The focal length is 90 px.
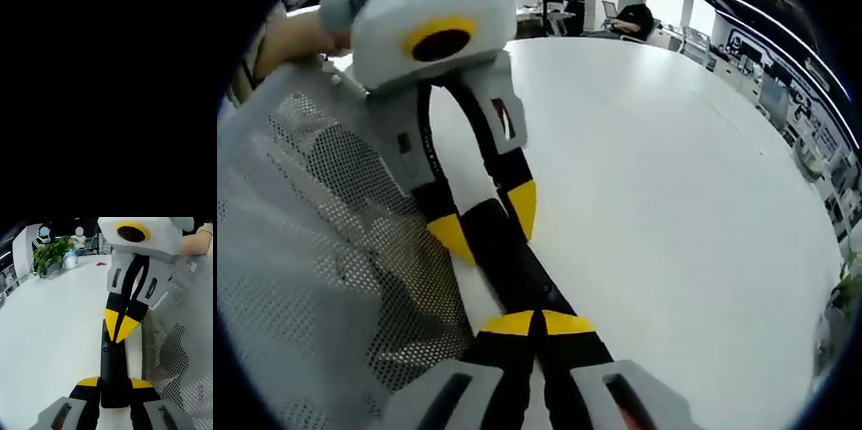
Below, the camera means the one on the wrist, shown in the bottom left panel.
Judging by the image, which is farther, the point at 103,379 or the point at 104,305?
the point at 104,305

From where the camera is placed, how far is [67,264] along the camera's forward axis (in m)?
0.527

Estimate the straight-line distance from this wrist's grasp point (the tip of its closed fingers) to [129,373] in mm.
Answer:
28

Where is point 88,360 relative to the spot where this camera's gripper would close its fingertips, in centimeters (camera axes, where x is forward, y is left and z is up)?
(2.5, 4.0, 0.2)

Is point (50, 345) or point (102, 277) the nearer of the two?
point (50, 345)

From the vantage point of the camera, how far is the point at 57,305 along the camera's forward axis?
255 mm

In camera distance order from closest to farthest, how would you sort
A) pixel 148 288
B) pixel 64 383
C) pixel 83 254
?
pixel 148 288 < pixel 64 383 < pixel 83 254

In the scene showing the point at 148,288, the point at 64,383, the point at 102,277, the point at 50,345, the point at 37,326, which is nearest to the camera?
the point at 148,288

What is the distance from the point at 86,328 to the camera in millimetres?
190

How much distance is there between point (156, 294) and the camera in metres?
0.090

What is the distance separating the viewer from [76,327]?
19.3cm

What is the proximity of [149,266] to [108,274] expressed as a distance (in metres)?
0.055

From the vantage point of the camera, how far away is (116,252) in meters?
0.098

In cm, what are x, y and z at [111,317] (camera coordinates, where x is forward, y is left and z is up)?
(12.8, -0.7, 0.8)

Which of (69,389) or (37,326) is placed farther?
(37,326)

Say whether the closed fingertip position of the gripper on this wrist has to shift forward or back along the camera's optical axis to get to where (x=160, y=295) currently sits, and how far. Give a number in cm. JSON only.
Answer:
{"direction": "back", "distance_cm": 3.1}

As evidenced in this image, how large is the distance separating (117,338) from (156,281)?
0.095 metres

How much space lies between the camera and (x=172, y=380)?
0.108 m

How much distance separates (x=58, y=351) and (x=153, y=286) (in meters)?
0.183

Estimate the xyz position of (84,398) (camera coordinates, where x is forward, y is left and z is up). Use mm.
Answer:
(57, 20, -61)

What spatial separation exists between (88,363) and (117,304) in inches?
4.00

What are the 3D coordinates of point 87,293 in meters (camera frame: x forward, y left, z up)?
(0.290, 0.062, 0.099)

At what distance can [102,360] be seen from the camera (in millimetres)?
129

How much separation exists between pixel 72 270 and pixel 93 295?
422 millimetres

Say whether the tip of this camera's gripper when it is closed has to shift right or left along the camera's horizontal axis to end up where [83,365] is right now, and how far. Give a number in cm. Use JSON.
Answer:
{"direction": "left", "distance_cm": 4.8}

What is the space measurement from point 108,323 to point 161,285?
8.5cm

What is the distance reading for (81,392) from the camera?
6.4 cm
